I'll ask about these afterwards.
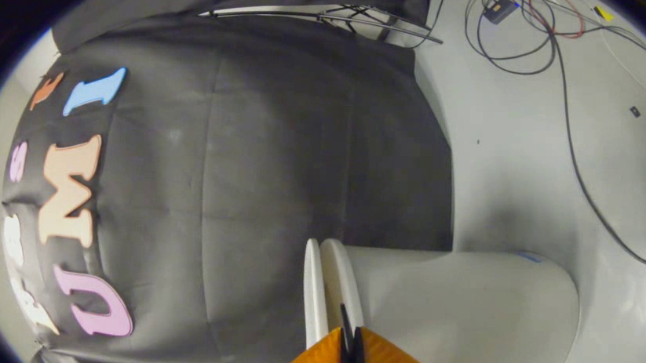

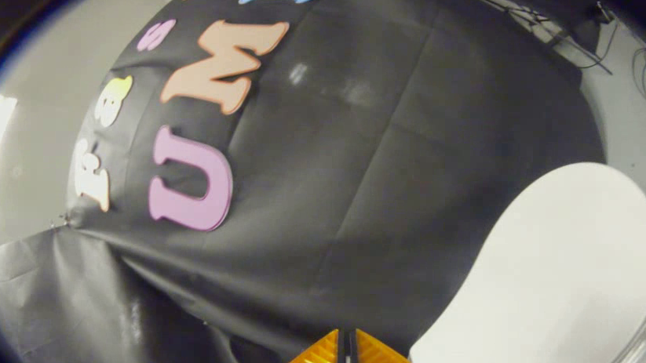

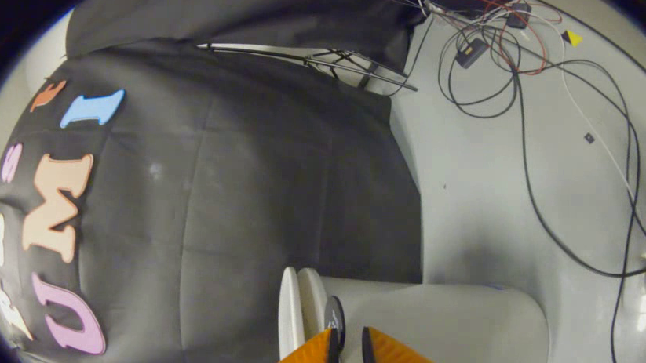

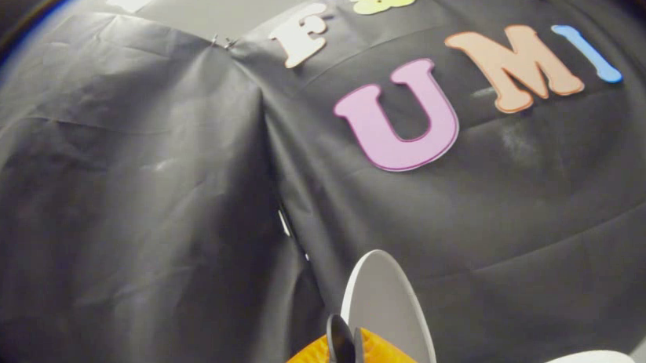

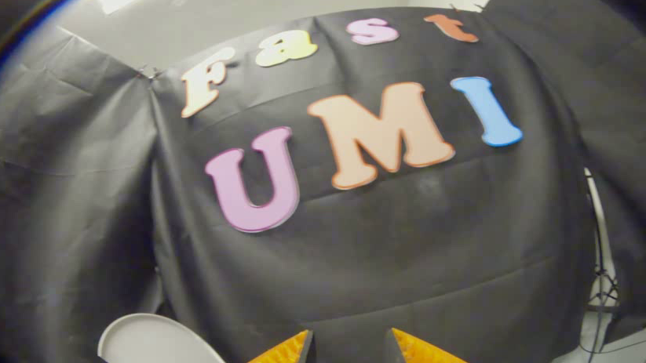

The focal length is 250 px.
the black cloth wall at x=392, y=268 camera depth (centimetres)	51.6
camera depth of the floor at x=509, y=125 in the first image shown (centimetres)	31.4
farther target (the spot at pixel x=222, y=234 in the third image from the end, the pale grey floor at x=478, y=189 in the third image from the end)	spot at pixel x=222, y=234 in the third image from the end
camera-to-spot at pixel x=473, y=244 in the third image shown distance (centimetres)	36.7
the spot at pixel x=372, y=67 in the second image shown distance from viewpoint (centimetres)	44.7
